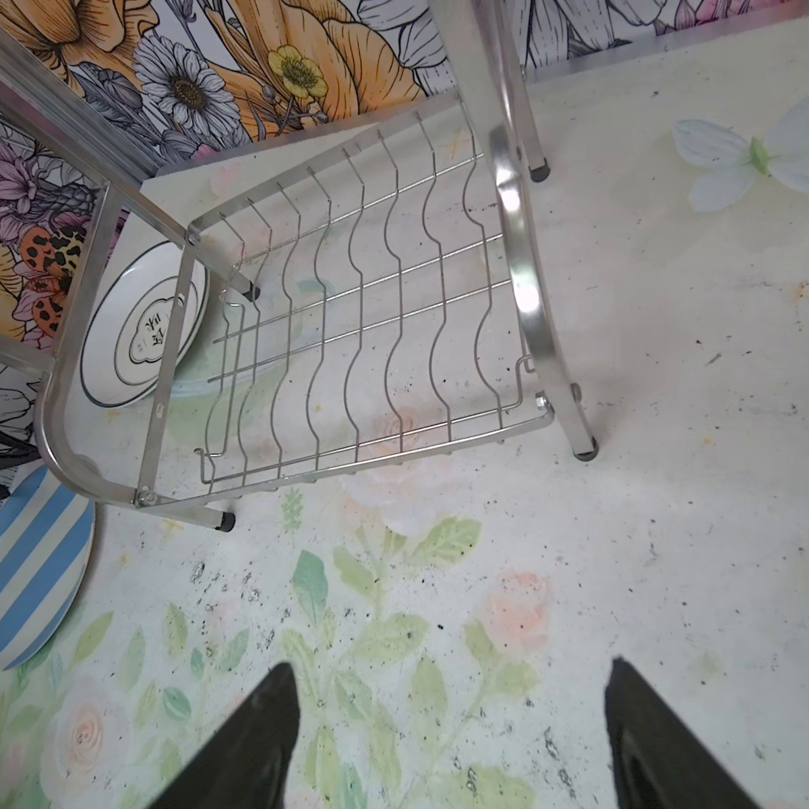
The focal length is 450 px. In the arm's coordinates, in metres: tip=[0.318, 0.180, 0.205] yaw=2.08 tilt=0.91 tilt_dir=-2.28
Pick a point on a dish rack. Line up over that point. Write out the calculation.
Dish rack: pixel (389, 352)
Where the gripper would land: (583, 638)
Error right in the picture ≈ -0.138 m
Error up in the picture ≈ 0.206 m
Picture right, in the arm's axes = (cos(yaw), sin(yaw)) = (cos(2.08), sin(2.08)) = (-0.487, 0.873)
Picture up, in the arm's axes = (-sin(yaw), cos(yaw)) = (-0.873, -0.487)
Move = error right · picture right + error up · picture up = -0.138 · (-0.487, 0.873) + 0.206 · (-0.873, -0.487) = (-0.113, -0.221) m
New position = tip + move = (0.318, 0.180) + (-0.113, -0.221) = (0.205, -0.041) m
Distance to move = √((-0.113)² + (-0.221)²) = 0.248 m
Lined up before the move (within 0.02 m)? 0.248 ≥ 0.02, so no
